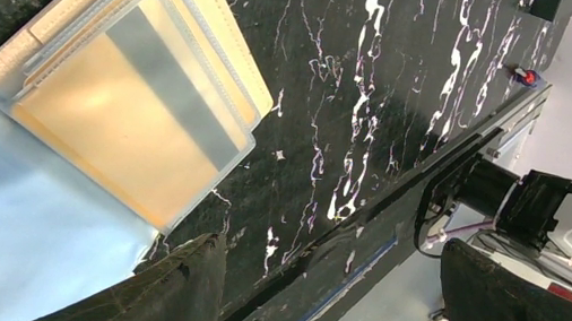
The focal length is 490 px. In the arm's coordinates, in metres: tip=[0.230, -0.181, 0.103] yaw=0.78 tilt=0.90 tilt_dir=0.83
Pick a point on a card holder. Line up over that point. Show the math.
Card holder: pixel (37, 168)
Where the gripper would land: (169, 136)
Offset right in the image ≈ -0.042 m
Offset up in the image ≈ 0.012 m (as if seen from straight overhead; perspective puts the point's pixel below the landing spot)
Image right, in the arm's axes = (cos(yaw), sin(yaw)) = (cos(0.78), sin(0.78)) = (0.711, 0.703)
Image up, in the arm's axes = (-sin(yaw), cos(yaw)) = (-0.703, 0.711)
Move = offset right · image right + offset up · image up = -0.042 · (0.711, 0.703) + 0.012 · (-0.703, 0.711) = (-0.038, -0.021) m
New position = tip + move = (0.230, -0.181) + (-0.038, -0.021) = (0.192, -0.202) m
Distance to move = √((-0.038)² + (-0.021)²) = 0.043 m
Lined up to begin with (within 0.02 m)? 0.043 ≥ 0.02, so no
